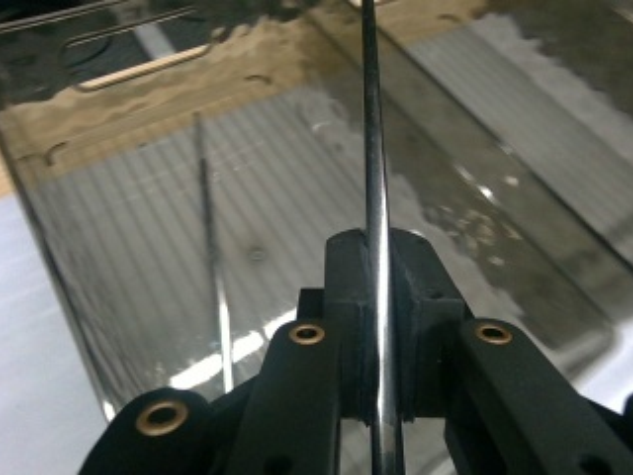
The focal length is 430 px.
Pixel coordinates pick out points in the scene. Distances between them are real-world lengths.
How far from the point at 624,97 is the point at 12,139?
36.1 centimetres

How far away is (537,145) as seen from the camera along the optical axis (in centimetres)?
28.9

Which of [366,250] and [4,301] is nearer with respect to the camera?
[366,250]

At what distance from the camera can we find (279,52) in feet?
0.912

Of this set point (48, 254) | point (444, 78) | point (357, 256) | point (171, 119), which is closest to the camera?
point (357, 256)

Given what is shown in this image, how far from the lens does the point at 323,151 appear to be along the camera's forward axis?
272 millimetres

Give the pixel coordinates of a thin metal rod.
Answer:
[372, 187]

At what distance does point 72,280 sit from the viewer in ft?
0.508

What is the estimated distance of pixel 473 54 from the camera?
1.096ft

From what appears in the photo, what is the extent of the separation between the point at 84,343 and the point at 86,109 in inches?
6.88

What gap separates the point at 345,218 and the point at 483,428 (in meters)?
0.191

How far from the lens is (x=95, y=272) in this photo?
224 millimetres

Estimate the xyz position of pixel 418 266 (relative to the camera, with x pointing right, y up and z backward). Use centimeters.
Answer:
(2.1, -0.6, -8.9)

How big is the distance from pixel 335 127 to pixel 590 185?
6.79 inches

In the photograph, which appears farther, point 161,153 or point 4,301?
point 161,153

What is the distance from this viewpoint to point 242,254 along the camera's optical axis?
0.767ft

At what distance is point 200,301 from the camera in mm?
220

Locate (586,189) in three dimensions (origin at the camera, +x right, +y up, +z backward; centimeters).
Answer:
(17.7, 3.2, -27.3)
